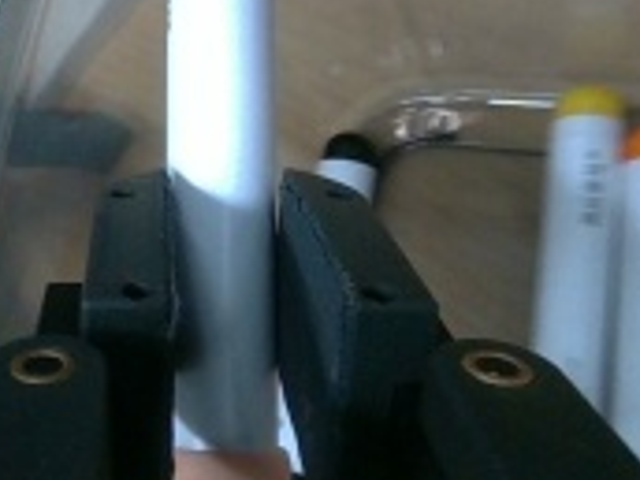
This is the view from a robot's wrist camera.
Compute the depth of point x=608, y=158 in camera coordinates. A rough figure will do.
8 inches
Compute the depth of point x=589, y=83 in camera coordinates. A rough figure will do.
9 inches
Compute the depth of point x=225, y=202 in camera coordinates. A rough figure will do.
4 inches
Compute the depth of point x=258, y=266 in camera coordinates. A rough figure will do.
4 inches
